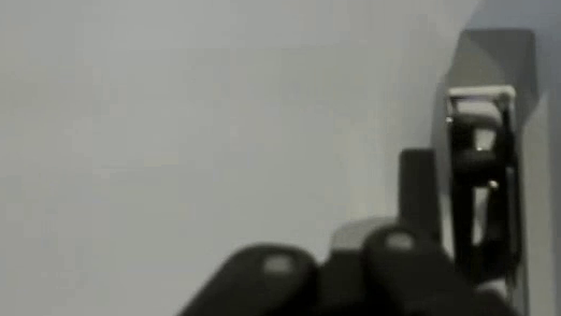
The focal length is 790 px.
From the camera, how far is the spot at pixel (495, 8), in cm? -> 16.4 centimeters.
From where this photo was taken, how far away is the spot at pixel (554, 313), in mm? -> 177 millimeters.
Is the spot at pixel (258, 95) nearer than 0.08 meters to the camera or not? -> No.
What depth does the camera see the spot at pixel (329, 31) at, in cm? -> 17.9 centimeters.
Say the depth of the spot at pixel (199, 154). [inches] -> 7.8 inches.
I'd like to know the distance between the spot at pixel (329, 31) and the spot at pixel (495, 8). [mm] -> 38 millimeters.
